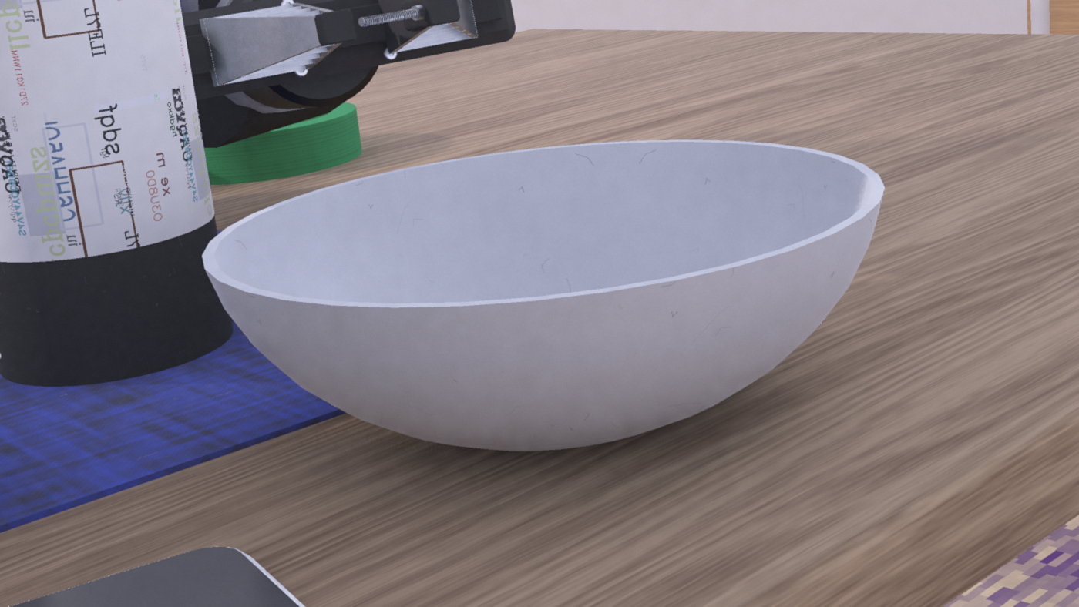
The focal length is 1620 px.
- 3D distance between the bolt at pixel [411, 13] and the bowl at pixel [545, 248] (cm): 9
- point [741, 60] behind point [145, 193] (depth) (cm): 54
- viewer distance to the bowl at pixel [545, 248] (cm): 50
- point-to-point distance point [847, 223]–point [200, 170] (cm): 23
- point [200, 170] vs point [889, 90] nearer camera: point [200, 170]
